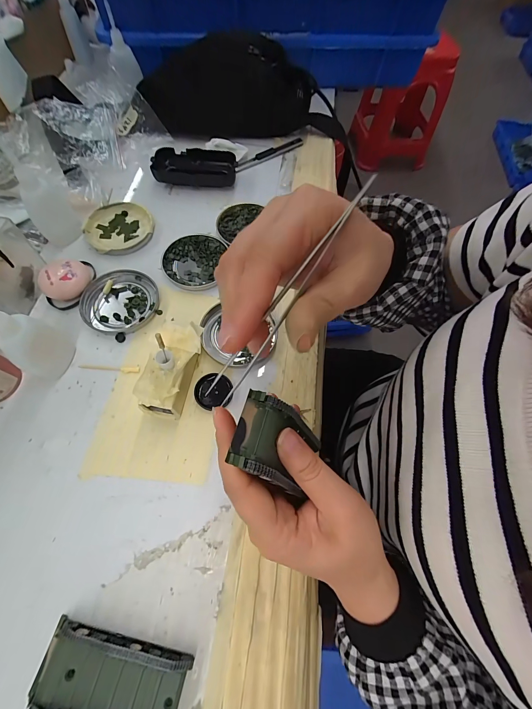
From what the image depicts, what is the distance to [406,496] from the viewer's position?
0.203 metres

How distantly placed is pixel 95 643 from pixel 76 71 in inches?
31.87

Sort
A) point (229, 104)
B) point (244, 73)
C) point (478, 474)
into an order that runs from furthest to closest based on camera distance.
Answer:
point (229, 104) → point (244, 73) → point (478, 474)

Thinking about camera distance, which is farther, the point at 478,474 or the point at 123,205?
the point at 123,205

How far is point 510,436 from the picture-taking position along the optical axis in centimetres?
16.7

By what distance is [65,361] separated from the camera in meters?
0.275

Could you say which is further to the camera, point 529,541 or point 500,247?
point 500,247

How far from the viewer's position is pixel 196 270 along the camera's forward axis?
34.7 cm

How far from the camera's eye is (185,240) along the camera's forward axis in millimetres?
357

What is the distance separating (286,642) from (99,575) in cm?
14.5

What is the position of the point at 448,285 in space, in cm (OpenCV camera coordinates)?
(18.9, -7.1, 30.4)

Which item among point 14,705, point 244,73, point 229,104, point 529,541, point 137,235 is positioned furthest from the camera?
point 229,104

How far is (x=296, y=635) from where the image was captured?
0.208 m

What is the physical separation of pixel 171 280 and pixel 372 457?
0.284 meters

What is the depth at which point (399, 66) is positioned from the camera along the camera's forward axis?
52.7 cm

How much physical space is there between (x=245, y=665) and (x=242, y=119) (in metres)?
0.655

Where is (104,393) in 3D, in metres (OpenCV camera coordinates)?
(-0.155, 0.037, 0.281)

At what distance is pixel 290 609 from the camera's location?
215 mm

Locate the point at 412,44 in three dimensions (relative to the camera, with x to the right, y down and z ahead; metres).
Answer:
(0.248, -0.526, 0.499)

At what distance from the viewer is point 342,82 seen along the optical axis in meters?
0.545

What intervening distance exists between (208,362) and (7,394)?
18.4 centimetres

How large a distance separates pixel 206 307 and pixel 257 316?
0.209 meters
